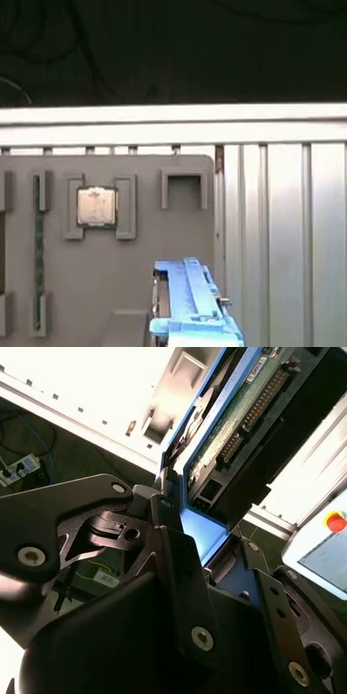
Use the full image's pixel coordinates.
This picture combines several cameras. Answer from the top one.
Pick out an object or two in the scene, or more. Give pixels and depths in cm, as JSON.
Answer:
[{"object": "grey fixture plate", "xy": [133, 306], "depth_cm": 47.3}, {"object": "processor chip", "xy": [97, 207], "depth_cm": 46.3}, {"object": "bright blue carrier", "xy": [193, 346], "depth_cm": 12.7}]

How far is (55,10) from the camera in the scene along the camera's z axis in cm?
132.0

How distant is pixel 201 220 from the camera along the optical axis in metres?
0.480

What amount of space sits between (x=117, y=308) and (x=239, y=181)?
161 millimetres

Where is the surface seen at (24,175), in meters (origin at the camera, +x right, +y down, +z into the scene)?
(-0.135, 0.001, 0.470)

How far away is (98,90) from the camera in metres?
1.320

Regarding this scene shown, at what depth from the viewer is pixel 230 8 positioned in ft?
4.335

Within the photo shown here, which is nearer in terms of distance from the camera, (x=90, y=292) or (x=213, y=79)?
(x=90, y=292)

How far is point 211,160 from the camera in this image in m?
0.480

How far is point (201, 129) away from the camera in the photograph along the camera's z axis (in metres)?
0.486

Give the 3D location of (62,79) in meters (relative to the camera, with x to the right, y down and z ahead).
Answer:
(-0.282, -0.238, 1.320)

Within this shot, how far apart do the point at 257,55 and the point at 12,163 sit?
966 millimetres

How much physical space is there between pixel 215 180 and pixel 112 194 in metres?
0.097

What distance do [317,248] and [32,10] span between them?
108.6 centimetres

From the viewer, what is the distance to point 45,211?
1.537ft

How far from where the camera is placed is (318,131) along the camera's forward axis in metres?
0.486

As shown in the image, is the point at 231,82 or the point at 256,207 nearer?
the point at 256,207

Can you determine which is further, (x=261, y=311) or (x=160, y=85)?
(x=160, y=85)
